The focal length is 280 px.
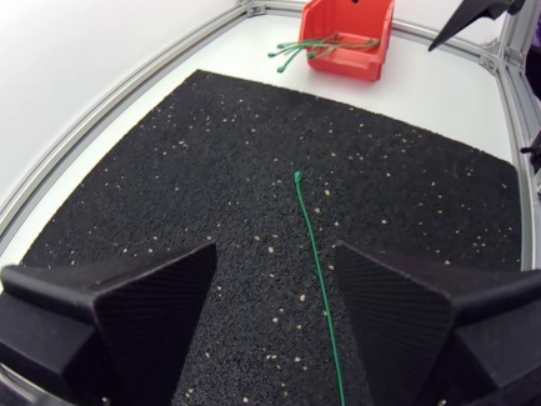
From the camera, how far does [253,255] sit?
0.930 ft

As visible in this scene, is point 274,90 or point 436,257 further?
point 274,90

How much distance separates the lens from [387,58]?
19.56 inches

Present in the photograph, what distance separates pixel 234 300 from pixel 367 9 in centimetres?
59.5

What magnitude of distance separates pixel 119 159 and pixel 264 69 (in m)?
0.31

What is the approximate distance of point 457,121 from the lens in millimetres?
378

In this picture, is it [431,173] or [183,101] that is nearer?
[431,173]

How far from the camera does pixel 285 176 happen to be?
33.4cm

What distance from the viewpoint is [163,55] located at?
0.51 metres

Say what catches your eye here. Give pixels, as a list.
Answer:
- tie (320, 282)

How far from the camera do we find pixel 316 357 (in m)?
0.22

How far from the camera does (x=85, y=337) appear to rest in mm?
40

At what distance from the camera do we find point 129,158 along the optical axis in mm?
378

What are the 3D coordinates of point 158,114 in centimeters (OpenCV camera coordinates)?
(-18.9, -14.4, 43.0)

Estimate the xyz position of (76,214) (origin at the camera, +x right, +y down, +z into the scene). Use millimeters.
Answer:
(-269, 23, 329)

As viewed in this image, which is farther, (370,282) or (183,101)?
(183,101)

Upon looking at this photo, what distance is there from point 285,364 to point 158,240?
187mm

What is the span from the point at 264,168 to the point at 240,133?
75 millimetres
